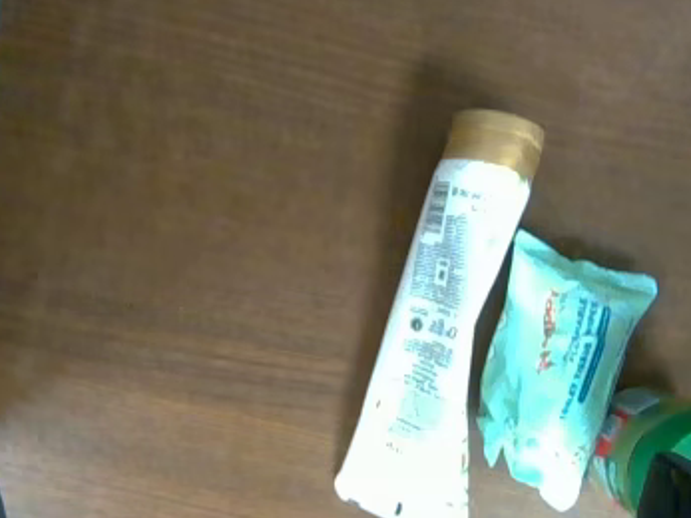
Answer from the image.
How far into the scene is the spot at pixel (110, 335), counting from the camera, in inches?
13.7 inches
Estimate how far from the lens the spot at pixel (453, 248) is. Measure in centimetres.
31.7 centimetres
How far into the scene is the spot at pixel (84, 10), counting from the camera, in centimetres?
35.2 centimetres
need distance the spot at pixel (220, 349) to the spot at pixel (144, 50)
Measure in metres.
0.170 metres
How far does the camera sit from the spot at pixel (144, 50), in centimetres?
35.3 centimetres
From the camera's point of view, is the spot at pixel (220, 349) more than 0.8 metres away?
No
